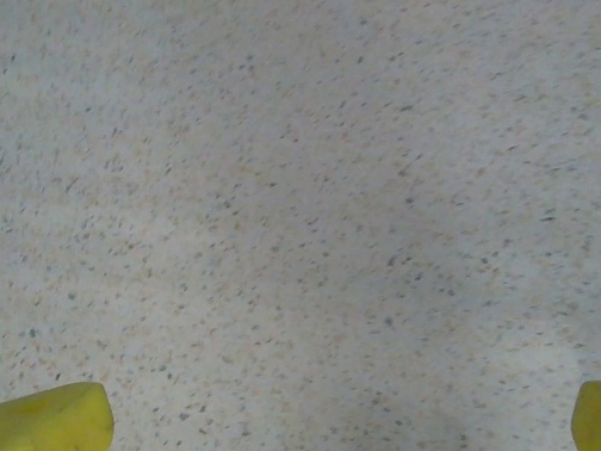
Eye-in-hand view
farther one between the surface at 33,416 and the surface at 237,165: the surface at 237,165
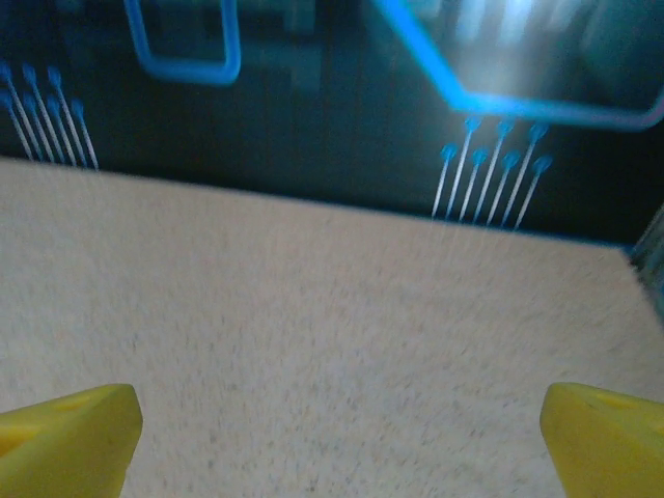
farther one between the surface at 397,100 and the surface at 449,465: the surface at 397,100
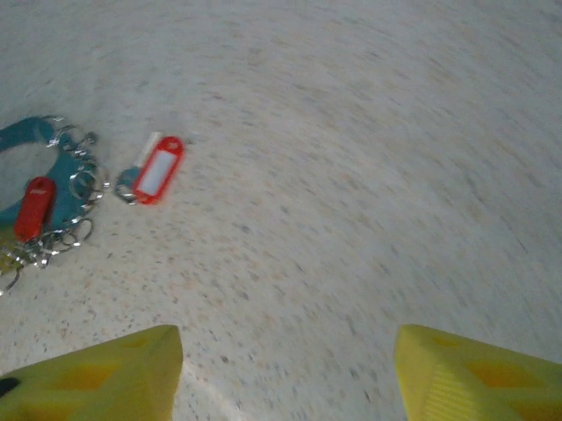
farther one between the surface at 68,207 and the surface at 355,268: the surface at 68,207
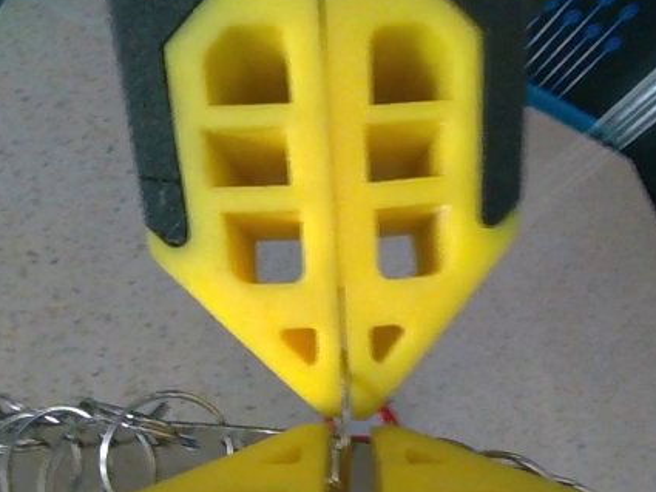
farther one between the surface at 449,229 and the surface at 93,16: the surface at 93,16
